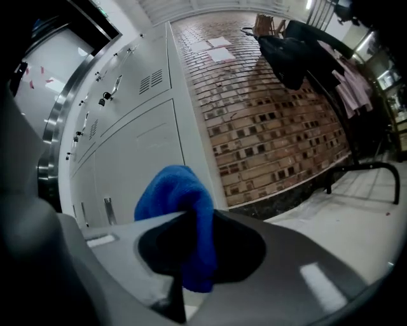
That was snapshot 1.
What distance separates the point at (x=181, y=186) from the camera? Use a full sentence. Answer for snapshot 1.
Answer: The image puts the point at (x=181, y=186) at a depth of 10.0 cm.
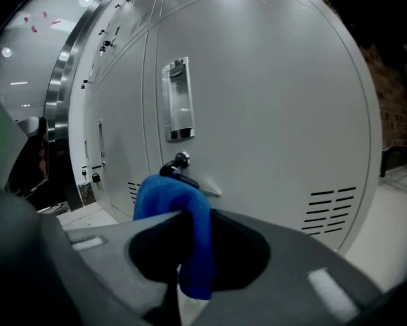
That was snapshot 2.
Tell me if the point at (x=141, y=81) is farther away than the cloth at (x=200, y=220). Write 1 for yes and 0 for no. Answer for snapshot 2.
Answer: 1
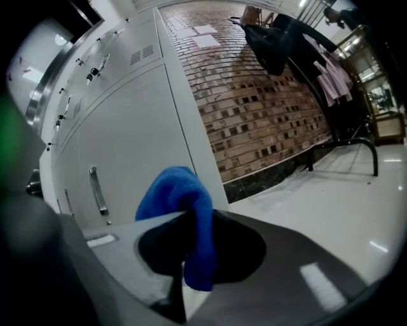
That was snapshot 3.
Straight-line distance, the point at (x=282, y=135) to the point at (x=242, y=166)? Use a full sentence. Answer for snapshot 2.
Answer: The point at (x=282, y=135) and the point at (x=242, y=166) sit about 4.8 cm from each other.
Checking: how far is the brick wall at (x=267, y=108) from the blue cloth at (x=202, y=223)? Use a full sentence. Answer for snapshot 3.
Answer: Measured in 3D, the distance from the brick wall at (x=267, y=108) to the blue cloth at (x=202, y=223) is 77.6 cm.
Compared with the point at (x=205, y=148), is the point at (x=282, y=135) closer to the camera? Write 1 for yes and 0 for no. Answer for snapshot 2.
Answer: 1
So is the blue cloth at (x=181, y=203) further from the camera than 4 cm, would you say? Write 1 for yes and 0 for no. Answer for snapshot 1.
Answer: 1
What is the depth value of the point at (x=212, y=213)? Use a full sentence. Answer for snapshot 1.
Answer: The distance between the camera and the point at (x=212, y=213) comes out to 9.6 cm.
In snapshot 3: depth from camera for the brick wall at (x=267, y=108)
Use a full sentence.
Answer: The brick wall at (x=267, y=108) is at a depth of 55.4 cm.
